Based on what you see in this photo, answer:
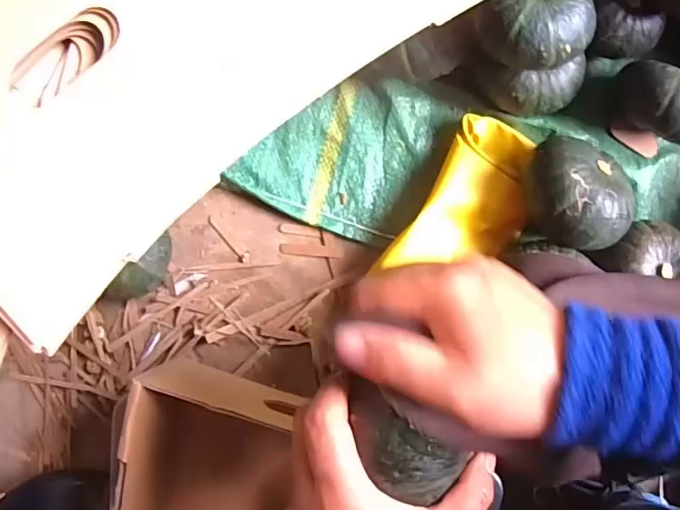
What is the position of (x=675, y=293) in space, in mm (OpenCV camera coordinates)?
(276, 24, 403)

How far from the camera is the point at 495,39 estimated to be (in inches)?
15.64

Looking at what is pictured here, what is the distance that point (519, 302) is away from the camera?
0.23 m

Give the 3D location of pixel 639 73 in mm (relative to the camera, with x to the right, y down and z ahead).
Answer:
(247, -166, 413)

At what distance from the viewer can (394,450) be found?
0.23 meters

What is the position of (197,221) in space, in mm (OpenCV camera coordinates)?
(-136, -35, 524)

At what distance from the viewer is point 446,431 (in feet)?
0.76

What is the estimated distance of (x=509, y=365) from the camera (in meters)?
0.21

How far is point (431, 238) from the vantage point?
0.46m

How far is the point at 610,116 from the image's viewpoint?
45.9cm

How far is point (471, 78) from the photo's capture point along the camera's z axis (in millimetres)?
466

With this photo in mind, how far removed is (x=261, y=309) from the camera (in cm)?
51.5
